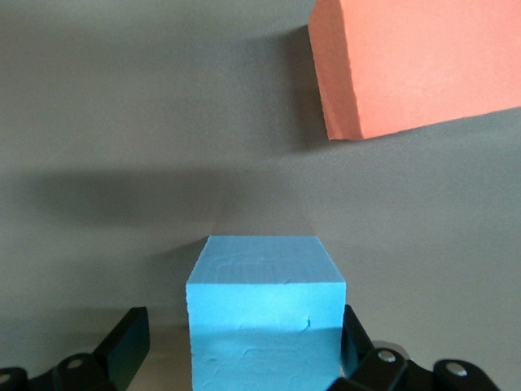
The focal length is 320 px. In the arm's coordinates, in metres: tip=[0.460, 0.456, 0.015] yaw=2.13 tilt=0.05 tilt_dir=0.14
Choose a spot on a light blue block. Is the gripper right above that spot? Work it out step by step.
Light blue block: at (264, 326)
Where the gripper would land: (241, 311)
Gap right in the picture ≈ 0.012 m
Gap up in the picture ≈ 0.015 m (as if seen from straight overhead; perspective puts the point's pixel below the landing spot)
Picture right, in the arm's axes = (cos(yaw), sin(yaw)) = (cos(2.13), sin(2.13)) = (-0.531, 0.848)
Picture up, in the arm's axes = (-sin(yaw), cos(yaw)) = (-0.848, -0.531)
Move = gap right · picture right + gap up · picture up = 0.012 · (-0.531, 0.848) + 0.015 · (-0.848, -0.531) = (-0.019, 0.002) m
Goal = tip + move = (0.460, 0.456) + (-0.019, 0.002) = (0.441, 0.458) m
Distance to move = √((-0.019)² + 0.002²) = 0.019 m
Lined up (within 0.02 m)? 0.019 < 0.02, so yes
